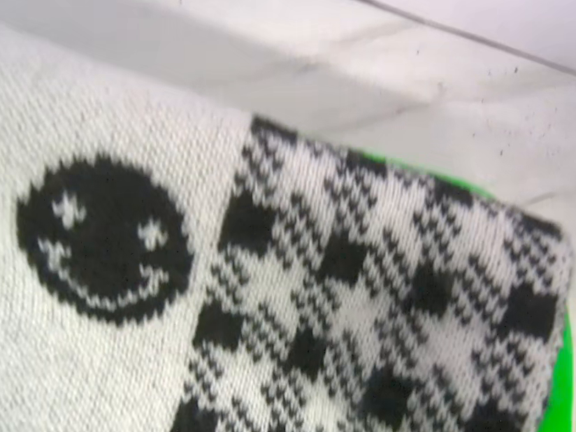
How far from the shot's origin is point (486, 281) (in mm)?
171

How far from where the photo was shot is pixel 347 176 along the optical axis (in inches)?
7.14

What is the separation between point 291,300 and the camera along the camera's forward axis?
187 mm

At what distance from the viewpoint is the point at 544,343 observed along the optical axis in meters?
0.16

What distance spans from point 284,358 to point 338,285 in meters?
0.04

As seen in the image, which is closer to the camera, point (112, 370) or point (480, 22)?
point (112, 370)

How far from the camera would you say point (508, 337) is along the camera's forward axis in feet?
0.55

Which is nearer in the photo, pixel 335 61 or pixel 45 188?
pixel 45 188

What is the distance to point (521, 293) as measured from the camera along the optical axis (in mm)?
168

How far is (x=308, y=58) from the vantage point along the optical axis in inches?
13.76

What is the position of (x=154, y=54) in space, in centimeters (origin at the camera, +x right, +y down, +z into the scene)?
(-8.7, -9.8, 33.2)

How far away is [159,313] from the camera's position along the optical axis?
18.7cm

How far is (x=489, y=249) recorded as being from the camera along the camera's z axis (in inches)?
6.79

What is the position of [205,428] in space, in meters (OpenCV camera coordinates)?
(-0.032, 0.078, 0.177)

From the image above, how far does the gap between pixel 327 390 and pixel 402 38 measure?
0.900 ft

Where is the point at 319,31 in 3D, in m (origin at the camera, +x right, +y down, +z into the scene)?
(0.025, -0.122, 0.358)

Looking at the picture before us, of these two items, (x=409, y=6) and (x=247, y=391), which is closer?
(x=247, y=391)

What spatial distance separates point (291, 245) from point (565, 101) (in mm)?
302

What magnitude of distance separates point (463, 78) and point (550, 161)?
0.09 meters

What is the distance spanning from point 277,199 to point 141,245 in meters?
0.06

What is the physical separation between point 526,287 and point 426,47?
24.7 centimetres
